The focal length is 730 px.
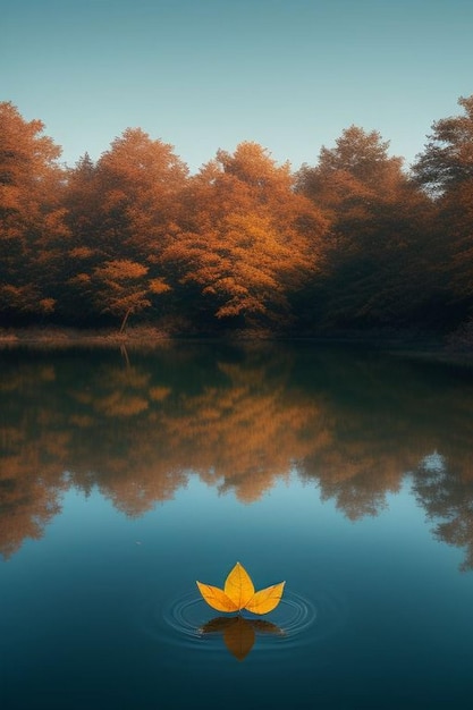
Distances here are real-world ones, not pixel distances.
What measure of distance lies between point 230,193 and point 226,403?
78.1 ft

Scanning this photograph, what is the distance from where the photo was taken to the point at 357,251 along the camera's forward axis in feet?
112

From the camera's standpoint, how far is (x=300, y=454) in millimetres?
9438

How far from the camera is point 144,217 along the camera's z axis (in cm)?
3638

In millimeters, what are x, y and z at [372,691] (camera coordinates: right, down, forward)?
(669, 1653, 3590)

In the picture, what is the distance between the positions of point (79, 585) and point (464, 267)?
2591cm

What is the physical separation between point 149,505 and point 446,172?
28582 millimetres

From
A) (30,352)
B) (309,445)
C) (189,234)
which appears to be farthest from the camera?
(189,234)

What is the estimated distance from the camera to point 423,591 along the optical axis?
4.85 meters

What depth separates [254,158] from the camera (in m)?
37.3

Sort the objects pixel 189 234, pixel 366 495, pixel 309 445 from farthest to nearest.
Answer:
1. pixel 189 234
2. pixel 309 445
3. pixel 366 495

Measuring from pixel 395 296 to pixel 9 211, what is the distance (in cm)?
2041

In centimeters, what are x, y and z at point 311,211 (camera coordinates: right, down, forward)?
(377, -723, 3681)

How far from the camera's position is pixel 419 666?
3822mm

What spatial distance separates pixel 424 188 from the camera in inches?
1341

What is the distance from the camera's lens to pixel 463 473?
840cm

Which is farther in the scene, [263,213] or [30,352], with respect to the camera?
[263,213]

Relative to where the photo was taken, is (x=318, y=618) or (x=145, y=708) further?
(x=318, y=618)

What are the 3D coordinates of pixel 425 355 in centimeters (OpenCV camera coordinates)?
(655, 2, 2527)

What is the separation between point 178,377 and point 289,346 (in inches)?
513

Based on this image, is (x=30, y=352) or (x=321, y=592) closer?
(x=321, y=592)

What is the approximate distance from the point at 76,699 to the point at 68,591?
139cm

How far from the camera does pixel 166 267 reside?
36875mm
